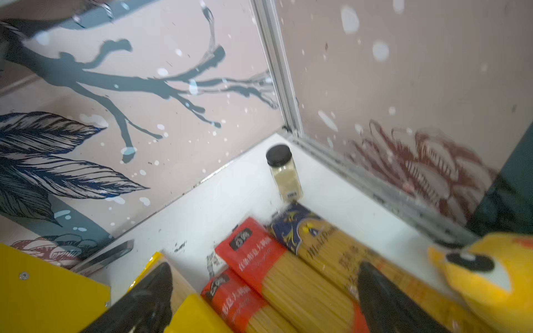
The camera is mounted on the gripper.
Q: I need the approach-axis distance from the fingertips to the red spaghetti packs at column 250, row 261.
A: approximately 12.5 cm
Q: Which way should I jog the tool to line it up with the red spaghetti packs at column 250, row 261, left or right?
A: left
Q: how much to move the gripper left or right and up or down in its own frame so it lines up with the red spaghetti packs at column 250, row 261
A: left by 2.3 cm and down by 15.5 cm
